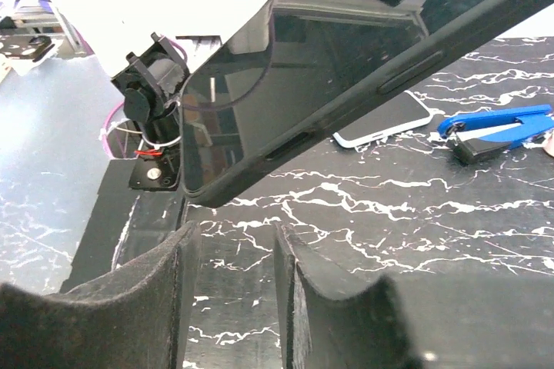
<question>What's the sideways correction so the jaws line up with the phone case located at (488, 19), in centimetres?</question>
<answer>right: 6.4</answer>
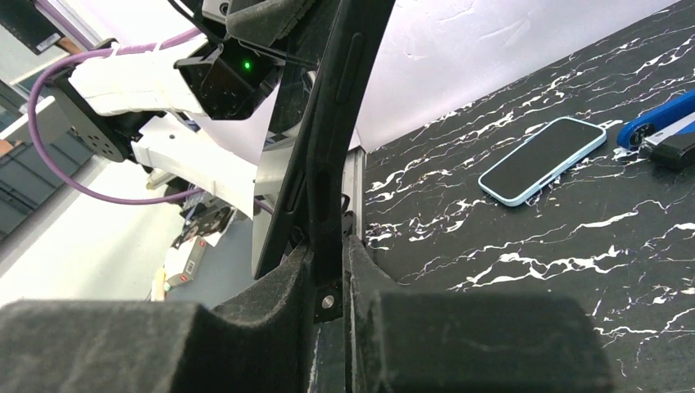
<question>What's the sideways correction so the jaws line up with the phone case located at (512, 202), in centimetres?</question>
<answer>right: 21.2</answer>
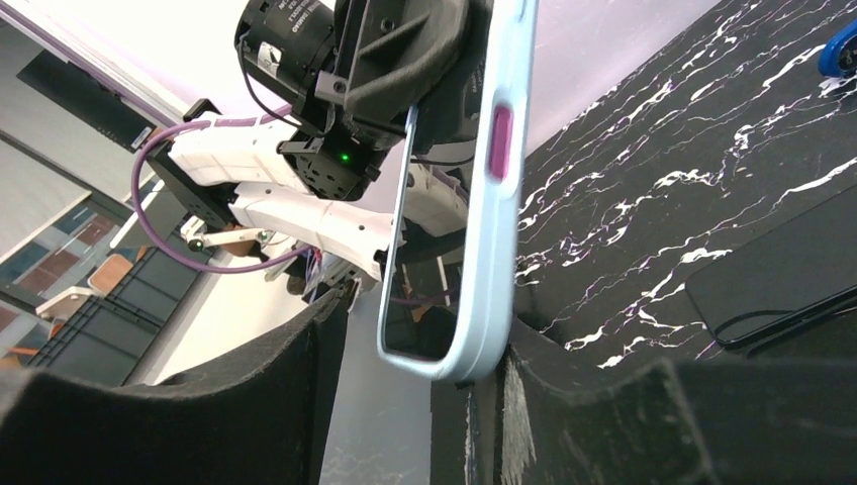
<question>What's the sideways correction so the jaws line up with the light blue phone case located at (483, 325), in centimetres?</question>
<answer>right: 1.9</answer>
